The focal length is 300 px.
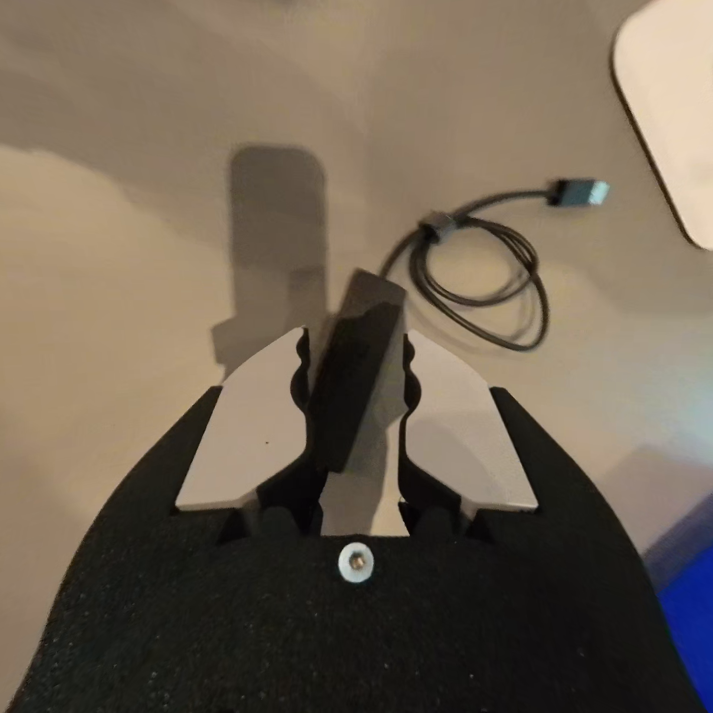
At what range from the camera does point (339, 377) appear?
16.1 centimetres

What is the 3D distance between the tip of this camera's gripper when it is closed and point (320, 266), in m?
0.05

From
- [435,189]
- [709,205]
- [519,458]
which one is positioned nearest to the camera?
[519,458]

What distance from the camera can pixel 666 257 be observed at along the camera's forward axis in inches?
8.49

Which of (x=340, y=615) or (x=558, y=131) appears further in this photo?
(x=558, y=131)

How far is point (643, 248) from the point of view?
0.21 meters

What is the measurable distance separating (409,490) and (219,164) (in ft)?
0.56

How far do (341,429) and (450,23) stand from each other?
0.24 metres

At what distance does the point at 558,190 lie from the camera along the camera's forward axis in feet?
0.60

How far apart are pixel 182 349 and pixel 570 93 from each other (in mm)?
280

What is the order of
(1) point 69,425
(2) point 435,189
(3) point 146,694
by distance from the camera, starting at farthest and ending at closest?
(2) point 435,189 → (1) point 69,425 → (3) point 146,694

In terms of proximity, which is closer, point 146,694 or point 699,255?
point 146,694

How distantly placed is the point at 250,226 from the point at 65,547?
0.18m

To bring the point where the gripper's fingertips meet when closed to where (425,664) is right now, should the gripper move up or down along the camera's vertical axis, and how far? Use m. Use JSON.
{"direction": "down", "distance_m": 0.050}

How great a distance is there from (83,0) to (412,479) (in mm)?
240

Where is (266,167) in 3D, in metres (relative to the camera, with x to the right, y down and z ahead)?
(-0.047, -0.098, 0.155)

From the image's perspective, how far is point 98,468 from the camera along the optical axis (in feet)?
0.48

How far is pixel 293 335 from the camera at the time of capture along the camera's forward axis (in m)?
0.12

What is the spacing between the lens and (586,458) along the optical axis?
21.2 cm

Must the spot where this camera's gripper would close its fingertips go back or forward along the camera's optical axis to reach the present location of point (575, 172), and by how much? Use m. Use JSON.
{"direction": "forward", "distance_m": 0.052}

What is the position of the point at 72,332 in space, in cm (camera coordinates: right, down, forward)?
(-13.4, -1.1, 14.1)

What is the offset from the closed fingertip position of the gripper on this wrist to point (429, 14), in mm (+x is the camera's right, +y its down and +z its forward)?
(41, -182, 25)

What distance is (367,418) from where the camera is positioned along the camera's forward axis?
0.18 m

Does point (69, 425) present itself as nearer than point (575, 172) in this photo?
Yes

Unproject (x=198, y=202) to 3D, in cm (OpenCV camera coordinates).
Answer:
(-7.9, -7.7, 14.9)

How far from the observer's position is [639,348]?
0.22m

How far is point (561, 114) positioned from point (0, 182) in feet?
0.99
